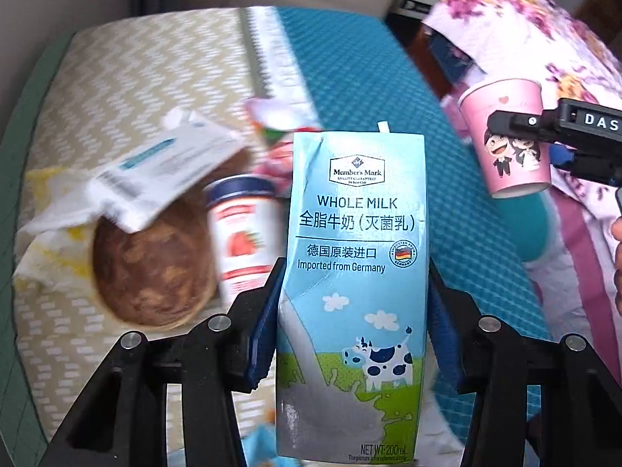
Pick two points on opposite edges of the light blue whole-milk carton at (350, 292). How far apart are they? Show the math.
Physical size ~ 4.7 cm
Edges: (281, 290), (427, 296)
Size in pixels = sqrt((427 - 281)**2 + (296 - 290)**2) = 146 px
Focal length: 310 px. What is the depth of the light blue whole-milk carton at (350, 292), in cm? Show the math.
Depth = focal length * physical size / size in pixels = 310 * 4.7 / 146 = 10.0 cm
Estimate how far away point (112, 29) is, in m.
0.30
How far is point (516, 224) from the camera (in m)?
0.53
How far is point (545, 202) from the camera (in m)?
0.47
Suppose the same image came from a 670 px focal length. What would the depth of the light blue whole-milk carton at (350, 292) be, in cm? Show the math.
Depth = focal length * physical size / size in pixels = 670 * 4.7 / 146 = 21.6 cm
